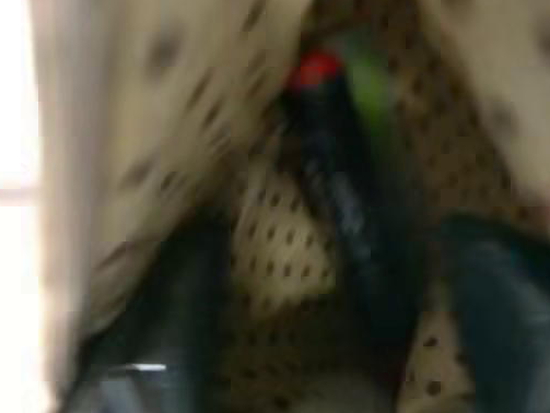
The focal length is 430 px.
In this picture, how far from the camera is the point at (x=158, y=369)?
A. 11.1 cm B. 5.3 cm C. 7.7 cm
B. 5.3 cm
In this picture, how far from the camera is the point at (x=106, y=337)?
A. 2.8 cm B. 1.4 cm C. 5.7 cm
C. 5.7 cm
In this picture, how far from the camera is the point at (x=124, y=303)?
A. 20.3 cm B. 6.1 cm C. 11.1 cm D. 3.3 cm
B. 6.1 cm
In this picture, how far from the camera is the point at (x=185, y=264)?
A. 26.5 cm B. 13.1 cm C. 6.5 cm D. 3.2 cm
C. 6.5 cm
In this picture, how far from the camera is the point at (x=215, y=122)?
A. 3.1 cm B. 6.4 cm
B. 6.4 cm
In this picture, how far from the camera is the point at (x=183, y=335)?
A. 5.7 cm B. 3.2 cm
A. 5.7 cm
